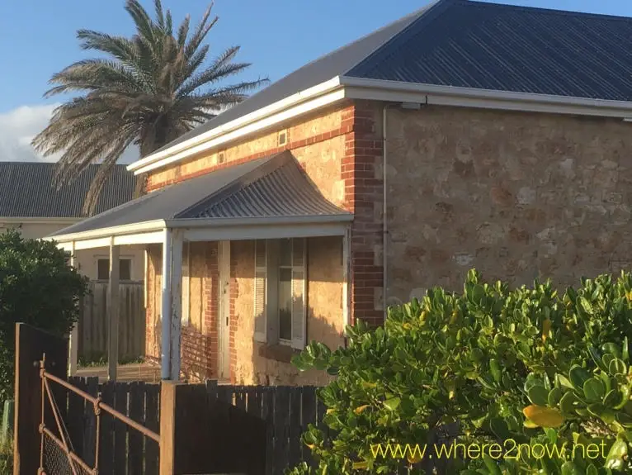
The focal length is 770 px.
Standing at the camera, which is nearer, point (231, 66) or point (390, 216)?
point (390, 216)

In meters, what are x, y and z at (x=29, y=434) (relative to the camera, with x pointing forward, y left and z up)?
(5.52, 2.04, -1.41)

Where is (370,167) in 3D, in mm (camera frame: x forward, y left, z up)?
(8602, -601, 779)

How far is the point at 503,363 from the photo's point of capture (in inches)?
120

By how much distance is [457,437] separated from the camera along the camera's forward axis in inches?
135

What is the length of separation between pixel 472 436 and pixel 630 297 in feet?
2.82

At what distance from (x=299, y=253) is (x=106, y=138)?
11.0 m

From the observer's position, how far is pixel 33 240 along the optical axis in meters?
11.4

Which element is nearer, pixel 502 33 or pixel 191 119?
pixel 502 33

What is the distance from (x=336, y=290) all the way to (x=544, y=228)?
2.65m

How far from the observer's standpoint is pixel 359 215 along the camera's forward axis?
8547 millimetres

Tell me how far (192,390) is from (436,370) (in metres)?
1.00

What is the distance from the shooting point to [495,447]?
10.1ft

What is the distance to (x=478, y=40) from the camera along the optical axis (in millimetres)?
10516

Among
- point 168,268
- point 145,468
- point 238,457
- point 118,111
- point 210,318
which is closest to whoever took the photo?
point 238,457

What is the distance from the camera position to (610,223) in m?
9.68

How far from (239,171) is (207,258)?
3.18 m

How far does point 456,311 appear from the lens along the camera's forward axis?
350 centimetres

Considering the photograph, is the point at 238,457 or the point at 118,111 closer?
the point at 238,457

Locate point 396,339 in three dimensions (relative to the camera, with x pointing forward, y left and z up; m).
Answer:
(3.39, -0.35, -0.44)

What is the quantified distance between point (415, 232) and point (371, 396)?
18.4ft

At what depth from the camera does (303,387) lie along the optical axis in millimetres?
5914

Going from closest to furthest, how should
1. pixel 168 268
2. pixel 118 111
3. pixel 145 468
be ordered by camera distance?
pixel 145 468 < pixel 168 268 < pixel 118 111
